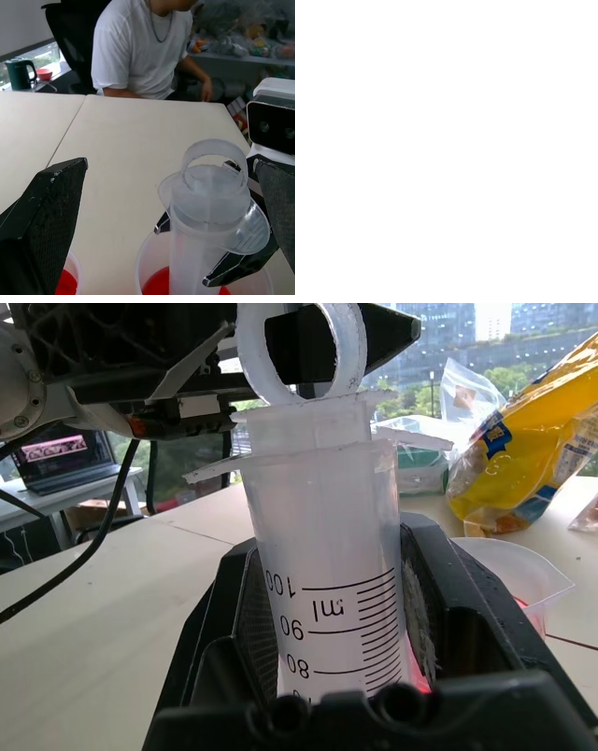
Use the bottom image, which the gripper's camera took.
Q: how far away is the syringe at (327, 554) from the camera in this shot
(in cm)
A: Somewhere near 7.6cm.
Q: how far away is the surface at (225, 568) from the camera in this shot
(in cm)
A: Somewhere near 8.3cm.
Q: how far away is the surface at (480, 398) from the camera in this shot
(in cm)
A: Somewhere near 45.6cm.
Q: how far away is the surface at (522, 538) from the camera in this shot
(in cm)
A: Somewhere near 37.8cm.
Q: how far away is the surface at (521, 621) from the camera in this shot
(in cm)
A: Somewhere near 6.2cm.
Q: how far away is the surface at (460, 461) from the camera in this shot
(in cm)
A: Somewhere near 41.8cm.
